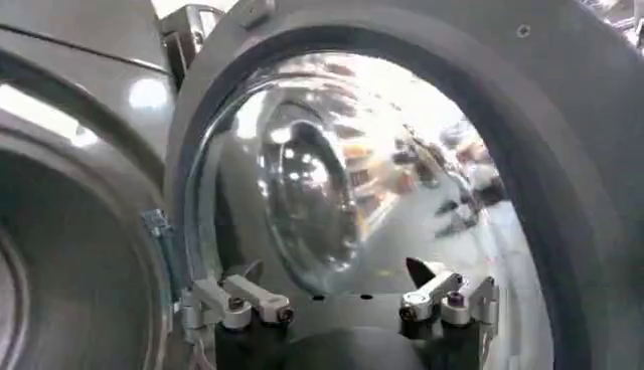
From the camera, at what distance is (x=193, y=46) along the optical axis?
0.60 m
